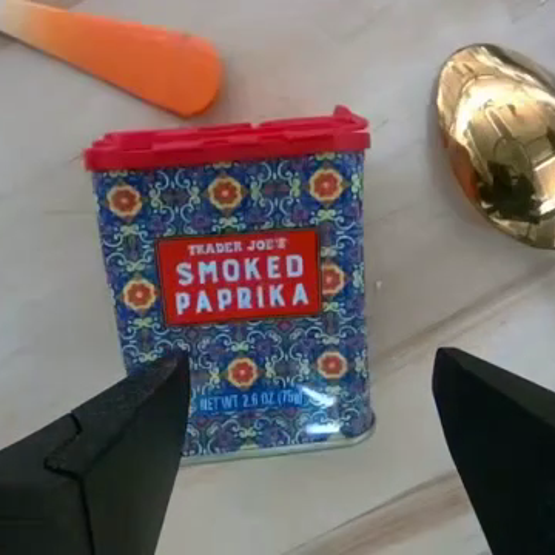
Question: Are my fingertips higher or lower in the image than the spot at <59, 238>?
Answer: Lower.

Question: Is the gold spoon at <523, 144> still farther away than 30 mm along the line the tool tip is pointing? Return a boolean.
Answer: True

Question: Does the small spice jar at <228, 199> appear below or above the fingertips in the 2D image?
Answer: Above.

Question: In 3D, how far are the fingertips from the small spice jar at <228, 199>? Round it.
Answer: 0.04 m.

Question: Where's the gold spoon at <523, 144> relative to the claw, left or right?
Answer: Right.

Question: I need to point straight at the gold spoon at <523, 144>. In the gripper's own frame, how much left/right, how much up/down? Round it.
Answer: Right: 0.06 m, up: 0.04 m.

